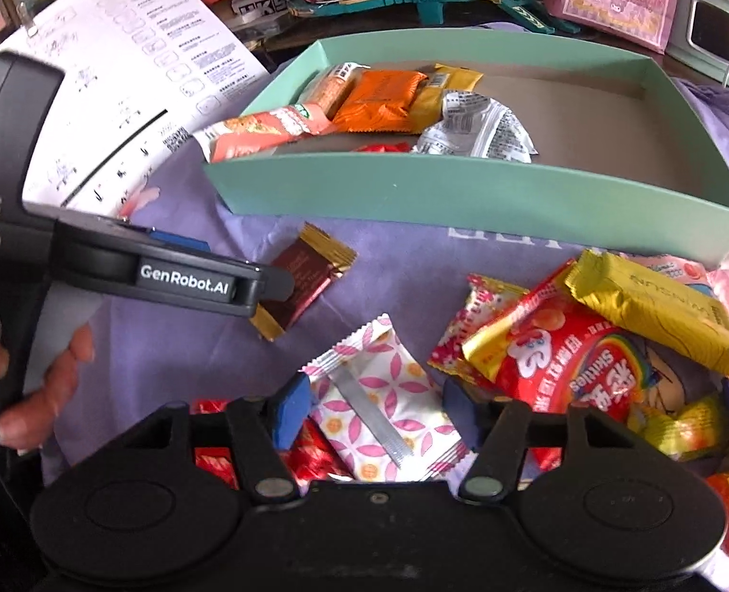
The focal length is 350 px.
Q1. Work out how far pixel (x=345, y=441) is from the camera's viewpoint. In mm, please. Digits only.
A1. 134

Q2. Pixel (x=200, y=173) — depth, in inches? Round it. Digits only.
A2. 13

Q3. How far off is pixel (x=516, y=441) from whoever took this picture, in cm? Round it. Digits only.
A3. 7

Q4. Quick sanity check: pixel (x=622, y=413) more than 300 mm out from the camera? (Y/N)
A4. N.

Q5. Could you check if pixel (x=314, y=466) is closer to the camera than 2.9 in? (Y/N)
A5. N.

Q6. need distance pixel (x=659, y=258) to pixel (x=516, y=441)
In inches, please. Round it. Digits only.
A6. 7

